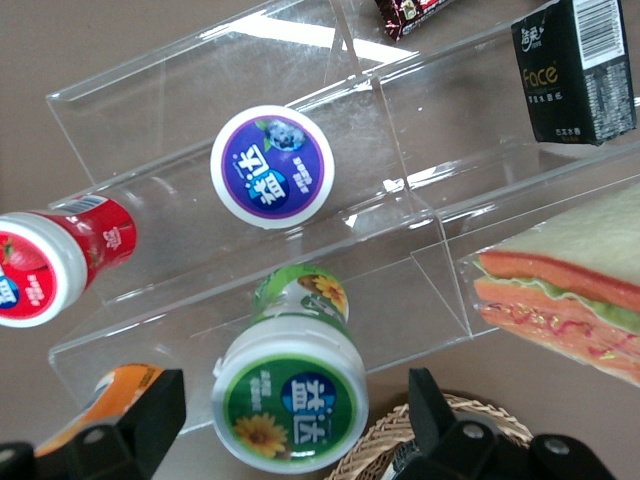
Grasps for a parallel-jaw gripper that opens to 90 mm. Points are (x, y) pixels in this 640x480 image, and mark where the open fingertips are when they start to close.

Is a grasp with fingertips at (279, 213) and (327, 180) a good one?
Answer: No

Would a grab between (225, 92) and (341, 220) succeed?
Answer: Yes

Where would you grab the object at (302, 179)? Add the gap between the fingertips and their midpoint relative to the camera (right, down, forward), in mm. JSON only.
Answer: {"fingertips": [[236, 97], [317, 227]], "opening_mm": 78, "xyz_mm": [-24, -39, 199]}

